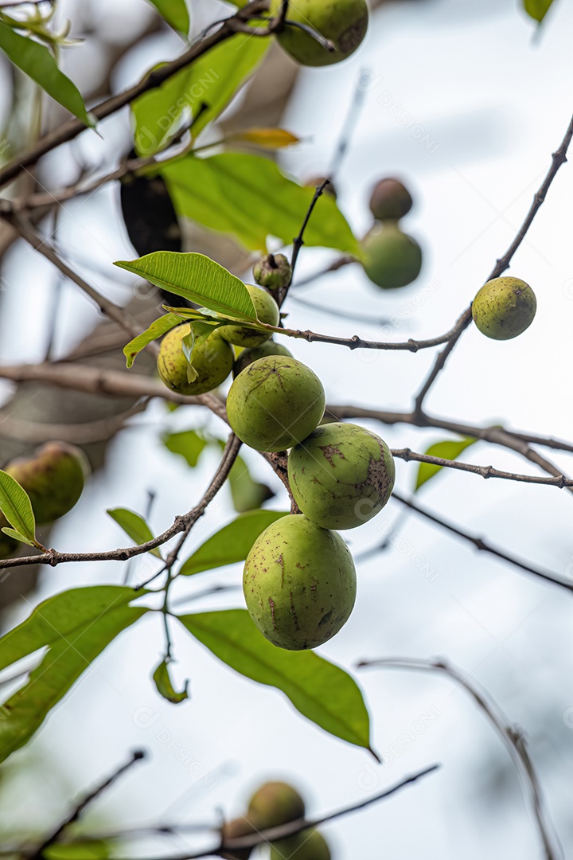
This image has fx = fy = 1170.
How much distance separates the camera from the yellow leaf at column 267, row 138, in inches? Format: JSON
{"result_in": 20.6}
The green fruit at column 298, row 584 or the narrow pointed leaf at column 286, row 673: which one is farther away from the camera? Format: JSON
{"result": "narrow pointed leaf"}
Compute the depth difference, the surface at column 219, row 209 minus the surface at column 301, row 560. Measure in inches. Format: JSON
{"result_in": 7.4}
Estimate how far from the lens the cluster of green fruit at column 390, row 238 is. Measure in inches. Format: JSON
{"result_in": 22.1}
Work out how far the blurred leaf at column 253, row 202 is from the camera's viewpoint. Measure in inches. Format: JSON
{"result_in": 20.9}
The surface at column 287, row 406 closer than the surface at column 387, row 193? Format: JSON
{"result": true}
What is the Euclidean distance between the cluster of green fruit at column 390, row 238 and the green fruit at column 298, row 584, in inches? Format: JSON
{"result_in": 10.1}
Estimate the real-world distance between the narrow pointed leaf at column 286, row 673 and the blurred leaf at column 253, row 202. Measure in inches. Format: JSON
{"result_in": 8.6}
